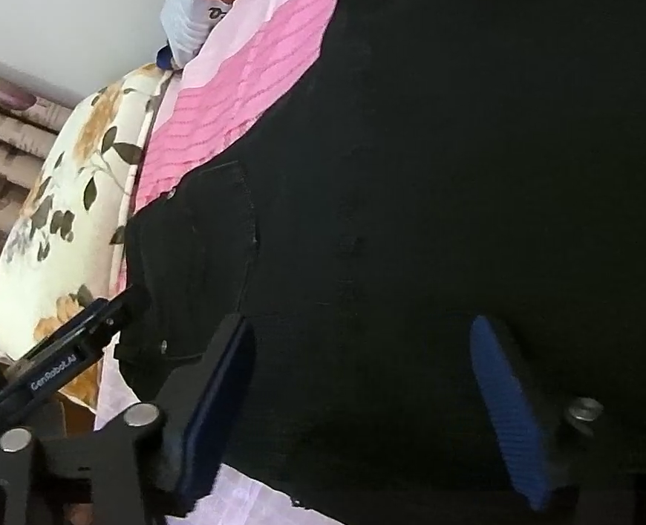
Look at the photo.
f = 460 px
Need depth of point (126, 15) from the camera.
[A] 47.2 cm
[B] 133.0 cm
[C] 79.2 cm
[C] 79.2 cm
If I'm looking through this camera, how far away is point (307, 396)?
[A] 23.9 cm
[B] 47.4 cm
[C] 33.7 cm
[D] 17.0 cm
[D] 17.0 cm
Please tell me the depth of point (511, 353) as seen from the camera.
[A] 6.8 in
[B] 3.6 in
[B] 3.6 in
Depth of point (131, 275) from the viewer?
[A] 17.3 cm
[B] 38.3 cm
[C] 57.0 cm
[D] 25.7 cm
[B] 38.3 cm
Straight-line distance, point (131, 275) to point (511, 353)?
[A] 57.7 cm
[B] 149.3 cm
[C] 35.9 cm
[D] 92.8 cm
[C] 35.9 cm
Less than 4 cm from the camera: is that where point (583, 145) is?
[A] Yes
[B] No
[B] No
